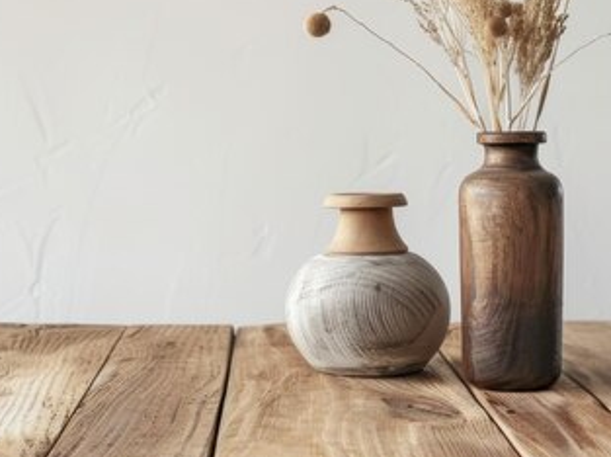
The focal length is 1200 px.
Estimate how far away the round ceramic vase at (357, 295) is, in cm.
110.6
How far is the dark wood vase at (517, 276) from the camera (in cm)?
106.4
